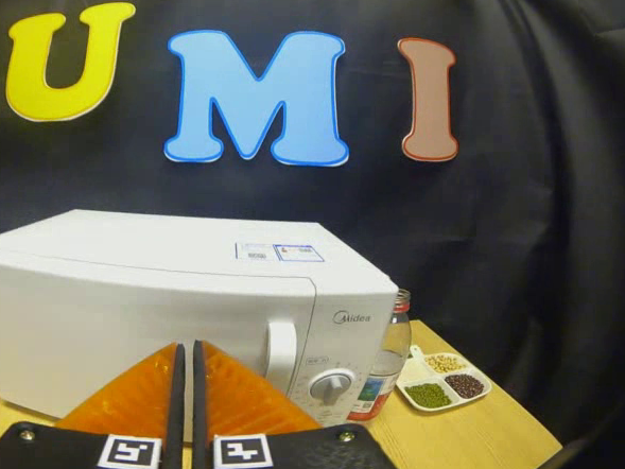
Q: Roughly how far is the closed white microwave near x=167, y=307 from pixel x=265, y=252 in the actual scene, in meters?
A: about 0.126 meters
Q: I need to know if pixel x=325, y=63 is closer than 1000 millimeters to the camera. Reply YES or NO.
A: YES
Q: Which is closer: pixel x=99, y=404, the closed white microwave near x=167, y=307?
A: pixel x=99, y=404
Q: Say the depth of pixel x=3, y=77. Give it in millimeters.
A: about 439 millimeters
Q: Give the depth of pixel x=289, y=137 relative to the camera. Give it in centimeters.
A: about 59.6 centimeters
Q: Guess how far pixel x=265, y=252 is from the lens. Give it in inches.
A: about 13.3 inches
